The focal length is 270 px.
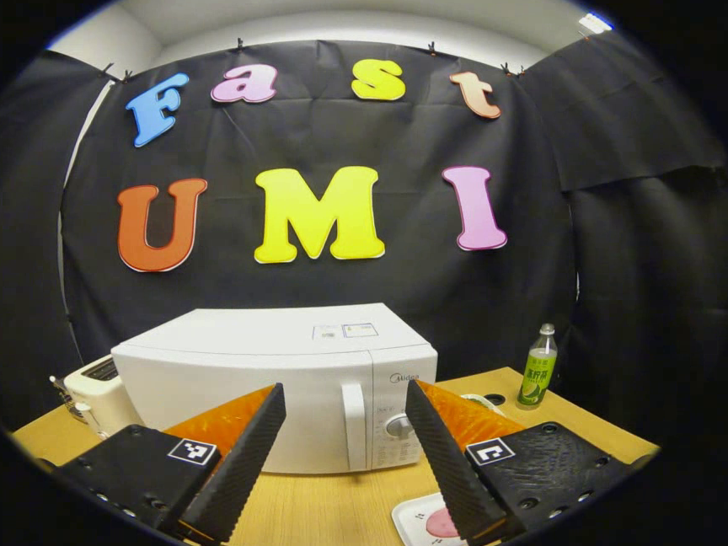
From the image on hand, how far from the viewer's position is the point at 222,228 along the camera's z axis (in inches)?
25.58

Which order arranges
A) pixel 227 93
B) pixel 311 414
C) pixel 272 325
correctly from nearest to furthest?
pixel 311 414, pixel 272 325, pixel 227 93

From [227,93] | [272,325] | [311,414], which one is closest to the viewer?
[311,414]

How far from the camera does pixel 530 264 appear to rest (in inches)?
30.68

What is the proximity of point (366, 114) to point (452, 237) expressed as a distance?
1.691 feet

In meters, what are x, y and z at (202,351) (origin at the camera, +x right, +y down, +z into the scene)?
(-0.198, 0.112, 0.277)

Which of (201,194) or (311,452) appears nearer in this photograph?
(311,452)

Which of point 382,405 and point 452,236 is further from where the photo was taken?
point 452,236

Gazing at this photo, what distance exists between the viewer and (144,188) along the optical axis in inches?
22.90

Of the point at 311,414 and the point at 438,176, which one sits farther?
the point at 438,176

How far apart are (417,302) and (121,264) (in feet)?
2.943

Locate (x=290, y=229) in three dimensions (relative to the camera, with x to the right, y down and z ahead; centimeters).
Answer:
(-19.5, -13.1, 68.5)

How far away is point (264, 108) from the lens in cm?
66.3

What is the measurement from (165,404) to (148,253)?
57.1 centimetres

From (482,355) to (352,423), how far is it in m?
0.657

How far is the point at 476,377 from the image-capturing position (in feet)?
2.120

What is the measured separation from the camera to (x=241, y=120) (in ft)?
2.137

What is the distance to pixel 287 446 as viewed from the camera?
273mm

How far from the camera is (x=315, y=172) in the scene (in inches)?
27.49

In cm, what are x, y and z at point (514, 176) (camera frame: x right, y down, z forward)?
(52.4, -37.4, 77.1)

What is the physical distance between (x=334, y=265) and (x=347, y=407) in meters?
0.488

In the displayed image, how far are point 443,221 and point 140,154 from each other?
3.344ft

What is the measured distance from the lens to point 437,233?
2.427 ft
